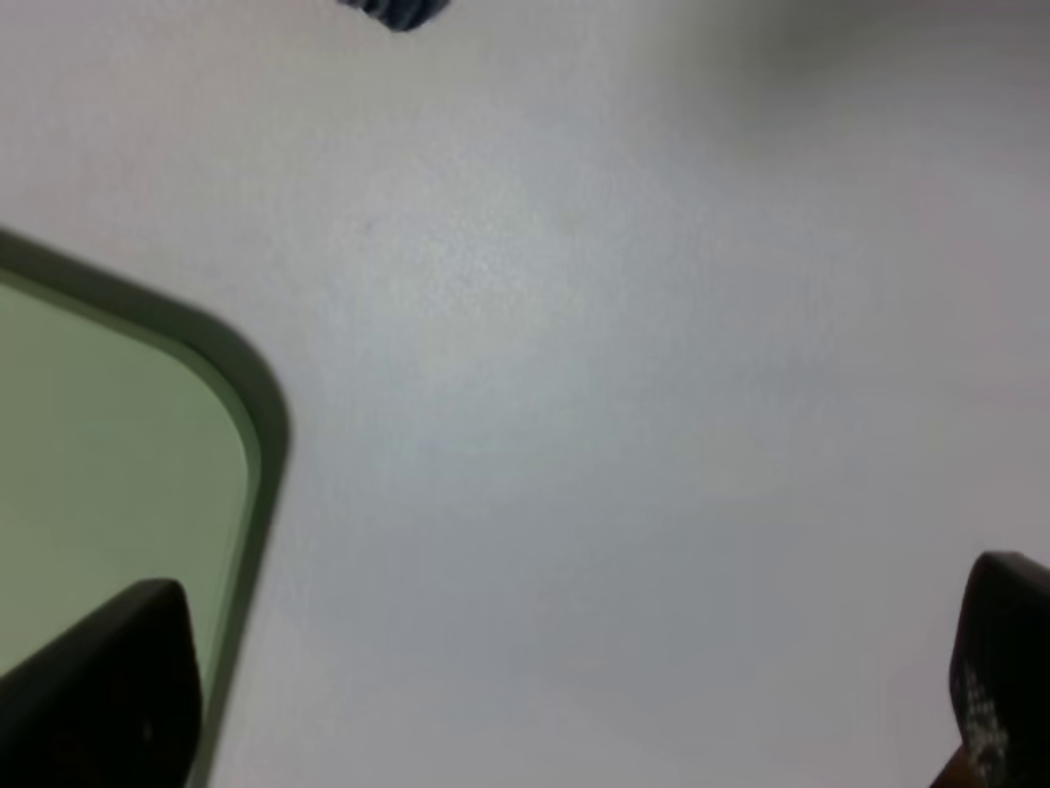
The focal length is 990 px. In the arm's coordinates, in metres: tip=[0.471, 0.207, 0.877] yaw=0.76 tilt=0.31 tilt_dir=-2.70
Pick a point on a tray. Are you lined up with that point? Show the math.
Tray: pixel (99, 460)
Where the gripper would land: (706, 359)
Offset right in the image ≈ -0.180 m
Offset up in the image ≈ -0.041 m
Image right, in the arm's axes = (cos(yaw), sin(yaw)) = (cos(0.76), sin(0.76)) = (0.725, 0.689)
Image up, in the arm's axes = (-sin(yaw), cos(yaw)) = (-0.689, 0.725)
Move = offset right * image right + offset up * image up = -0.180 * (0.725, 0.689) + (-0.041) * (-0.689, 0.725) = (-0.102, -0.154) m
Goal = tip + move = (0.471, 0.207) + (-0.102, -0.154) = (0.369, 0.053) m
Length of the move = sqrt((-0.102)^2 + (-0.154)^2) = 0.185 m
Lined up (within 0.02 m)? 0.185 >= 0.02, so no
